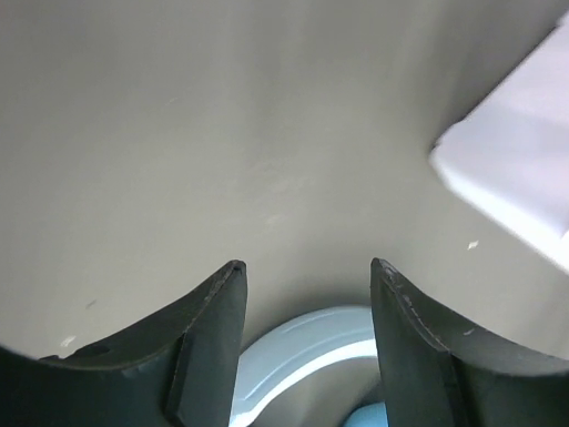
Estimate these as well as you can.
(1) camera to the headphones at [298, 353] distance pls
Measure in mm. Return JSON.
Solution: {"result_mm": 262}
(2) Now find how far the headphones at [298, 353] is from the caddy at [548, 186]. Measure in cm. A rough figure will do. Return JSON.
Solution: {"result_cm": 16}
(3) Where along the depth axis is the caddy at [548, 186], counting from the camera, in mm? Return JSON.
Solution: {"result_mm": 193}
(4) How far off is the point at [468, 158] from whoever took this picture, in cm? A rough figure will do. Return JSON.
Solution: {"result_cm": 24}
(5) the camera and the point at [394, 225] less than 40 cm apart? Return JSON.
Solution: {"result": true}
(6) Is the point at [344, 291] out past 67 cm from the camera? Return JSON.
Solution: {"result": false}
